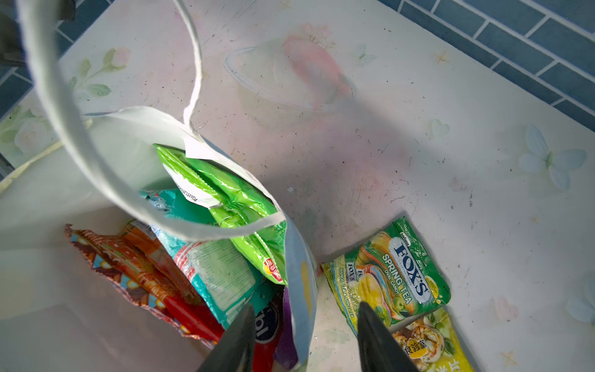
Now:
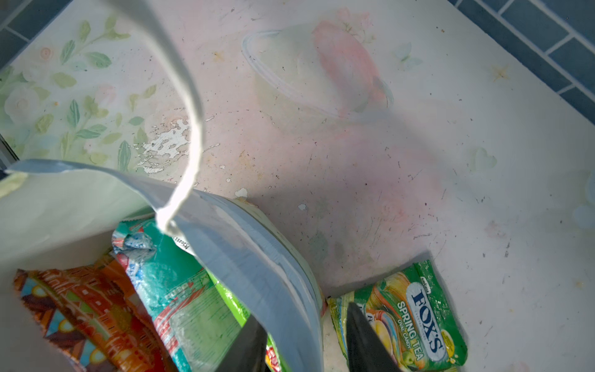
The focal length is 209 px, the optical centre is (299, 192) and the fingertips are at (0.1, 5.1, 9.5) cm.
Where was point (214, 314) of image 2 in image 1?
[222, 257]
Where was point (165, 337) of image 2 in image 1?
[184, 268]
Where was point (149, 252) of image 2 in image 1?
[165, 211]
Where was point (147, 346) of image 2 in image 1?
[169, 287]
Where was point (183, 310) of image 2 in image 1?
[197, 248]
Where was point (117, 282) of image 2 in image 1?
[138, 246]
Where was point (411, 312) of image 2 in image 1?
[395, 262]
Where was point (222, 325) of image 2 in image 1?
[229, 267]
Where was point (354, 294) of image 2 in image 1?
[344, 255]
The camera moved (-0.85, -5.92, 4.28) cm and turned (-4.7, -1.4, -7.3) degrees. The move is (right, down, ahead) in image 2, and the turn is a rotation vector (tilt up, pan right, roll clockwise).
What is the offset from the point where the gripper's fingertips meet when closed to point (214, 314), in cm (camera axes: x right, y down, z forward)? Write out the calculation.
Same point in image 1: (222, 257)
Lens distortion: small
Without the rotation = (222, 257) rotated by (4.7, 1.4, 7.3) degrees = (223, 229)
Parallax in y = 229 - 314 = -85 px
Pixels from centre = 229 - 192 = 37 px
Depth = (focal length × move down - pixels from centre × move ahead) / parallax = (209 × (-5.92) - 37 × 4.28) / (-85) = (-1237.28 - 158.36) / (-85) = -1395.64 / (-85) = 16.4 cm
Right of the camera ≈ -6.7 cm
Down from the camera ≈ 8.9 cm
Offset = (right, down, depth) - fingertips = (-6.7, 8.9, 16.4) - (0.1, 5.1, 9.5) = (-6.8, 3.8, 6.9) cm
Is that point where the fingertips would close? no
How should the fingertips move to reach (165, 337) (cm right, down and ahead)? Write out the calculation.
Same point in image 1: (184, 268)
Lens distortion: small
Without the rotation = (184, 268) rotated by (4.7, 1.4, 7.3) degrees = (186, 234)
Parallax in y = 234 - 337 = -103 px
Pixels from centre = 234 - 192 = 42 px
Depth = (focal length × move down - pixels from centre × move ahead) / parallax = (209 × (-5.92) - 42 × 4.28) / (-103) = (-1237.28 - 179.76) / (-103) = -1417.04 / (-103) = 13.8 cm
Right of the camera ≈ -8.9 cm
Down from the camera ≈ 8.9 cm
Offset = (right, down, depth) - fingertips = (-8.9, 8.9, 13.8) - (0.1, 5.1, 9.5) = (-9.0, 3.8, 4.3) cm
Is that point where the fingertips would close? no
